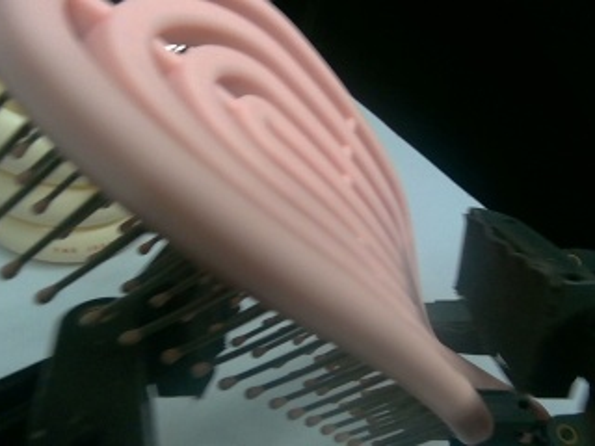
Work out how far the point at 465,210 is from the point at 456,253. (Unit: mm) Approx. 87 mm.
Work out how far the point at 367,352 is from the point at 501,303. (Unit: mm) Approx. 61 mm.
Work out how far the point at 432,91 is from the point at 504,326. (Unit: mm) Approx. 1174 mm.
Which is at a greater distance from the camera, the point at 465,210 or the point at 367,352? The point at 465,210.
